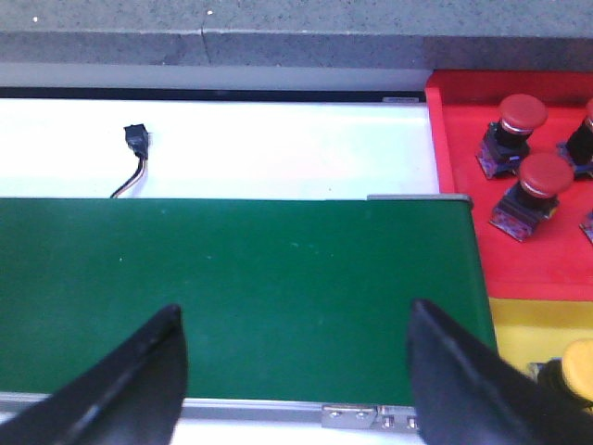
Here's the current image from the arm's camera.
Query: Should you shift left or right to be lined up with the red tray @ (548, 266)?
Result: Right.
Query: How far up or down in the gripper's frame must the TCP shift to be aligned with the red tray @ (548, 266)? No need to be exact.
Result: Down: 4 inches.
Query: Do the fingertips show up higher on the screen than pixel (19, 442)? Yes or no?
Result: Yes.
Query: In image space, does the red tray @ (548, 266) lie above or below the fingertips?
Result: Above.
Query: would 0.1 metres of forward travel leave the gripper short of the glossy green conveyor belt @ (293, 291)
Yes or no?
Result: Yes.
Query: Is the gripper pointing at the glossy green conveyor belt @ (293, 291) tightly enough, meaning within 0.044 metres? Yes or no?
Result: No.
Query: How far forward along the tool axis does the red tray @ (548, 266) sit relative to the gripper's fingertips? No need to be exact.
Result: 10 inches.
